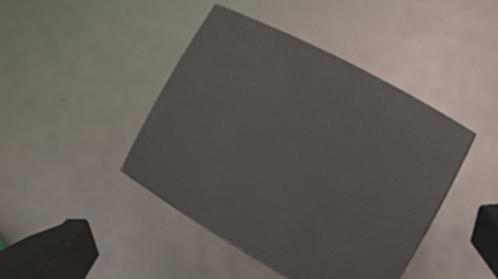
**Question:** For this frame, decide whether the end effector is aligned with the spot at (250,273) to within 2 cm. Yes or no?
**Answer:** No.

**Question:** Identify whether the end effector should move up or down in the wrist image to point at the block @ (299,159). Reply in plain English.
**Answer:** I'd say up.

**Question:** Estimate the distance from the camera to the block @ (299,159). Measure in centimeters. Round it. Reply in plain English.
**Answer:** Close to 7 cm.

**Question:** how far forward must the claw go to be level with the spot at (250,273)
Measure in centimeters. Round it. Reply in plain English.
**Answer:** 2 cm or so.

